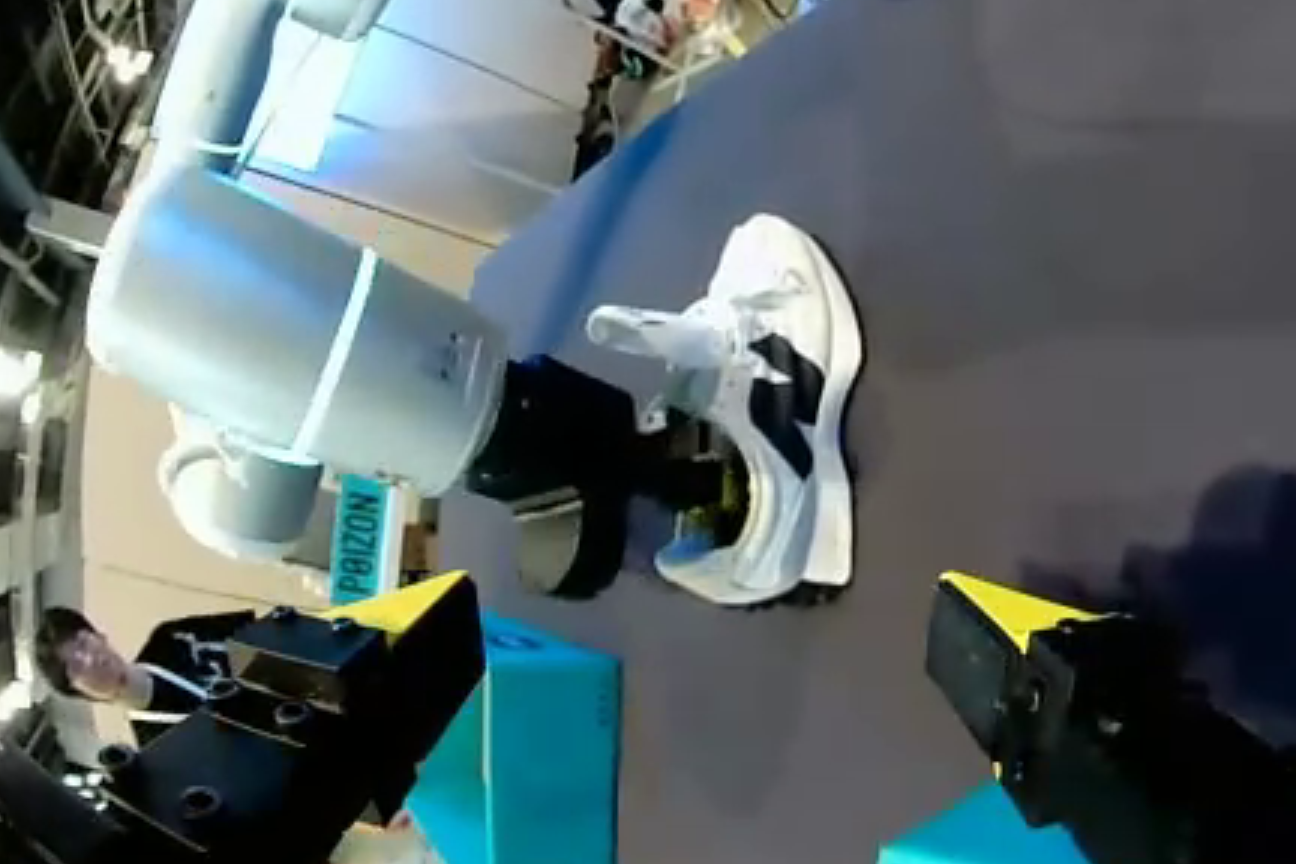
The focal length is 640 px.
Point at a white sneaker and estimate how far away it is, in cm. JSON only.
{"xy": [769, 337], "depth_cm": 41.8}
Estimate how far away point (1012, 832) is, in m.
0.18
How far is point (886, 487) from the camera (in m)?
0.40
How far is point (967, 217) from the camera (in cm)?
39.7
